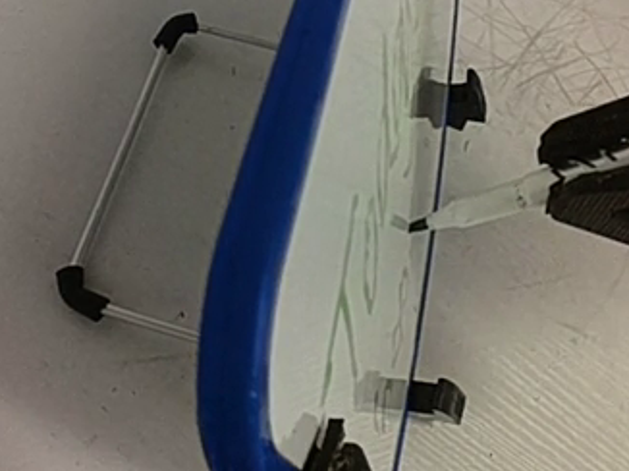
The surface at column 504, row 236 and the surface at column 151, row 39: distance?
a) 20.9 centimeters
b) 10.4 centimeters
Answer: a
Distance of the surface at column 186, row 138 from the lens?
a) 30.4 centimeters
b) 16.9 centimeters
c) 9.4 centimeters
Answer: a
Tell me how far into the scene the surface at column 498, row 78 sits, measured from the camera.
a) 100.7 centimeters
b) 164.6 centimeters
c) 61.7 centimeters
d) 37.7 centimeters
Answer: d
